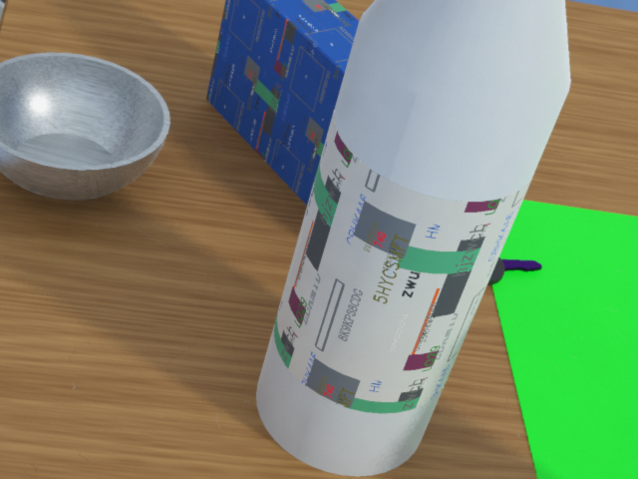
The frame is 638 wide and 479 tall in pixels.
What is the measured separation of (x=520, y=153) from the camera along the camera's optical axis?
41.7cm

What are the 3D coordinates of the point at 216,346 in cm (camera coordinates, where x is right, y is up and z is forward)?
(-4.6, -4.8, 55.5)

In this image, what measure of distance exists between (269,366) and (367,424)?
50mm

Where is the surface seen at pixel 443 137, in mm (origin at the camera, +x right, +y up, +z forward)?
(41, 34, 405)

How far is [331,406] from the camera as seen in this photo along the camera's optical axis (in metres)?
0.491

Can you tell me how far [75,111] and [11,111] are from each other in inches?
1.35

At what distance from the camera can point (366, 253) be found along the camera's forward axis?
44.3cm

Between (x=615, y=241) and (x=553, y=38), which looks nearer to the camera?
(x=553, y=38)

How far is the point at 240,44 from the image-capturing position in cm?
65.9

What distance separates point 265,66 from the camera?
2.118ft

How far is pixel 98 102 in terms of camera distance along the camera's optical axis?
64.5 centimetres

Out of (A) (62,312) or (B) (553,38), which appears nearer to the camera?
(B) (553,38)

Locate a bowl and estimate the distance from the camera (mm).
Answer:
[68,124], 643 mm

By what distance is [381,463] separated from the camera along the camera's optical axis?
1.689 feet

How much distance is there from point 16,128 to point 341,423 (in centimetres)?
24.9

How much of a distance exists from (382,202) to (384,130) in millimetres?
28

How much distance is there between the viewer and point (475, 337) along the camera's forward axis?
0.599 m

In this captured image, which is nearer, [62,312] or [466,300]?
[466,300]
